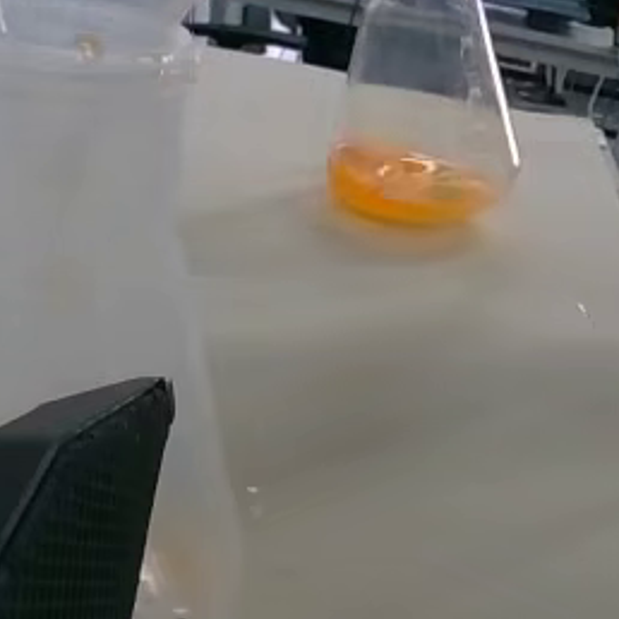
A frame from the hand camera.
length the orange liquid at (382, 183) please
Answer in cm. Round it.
8
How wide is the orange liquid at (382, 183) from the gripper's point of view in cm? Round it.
4
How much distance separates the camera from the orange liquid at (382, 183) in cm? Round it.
46
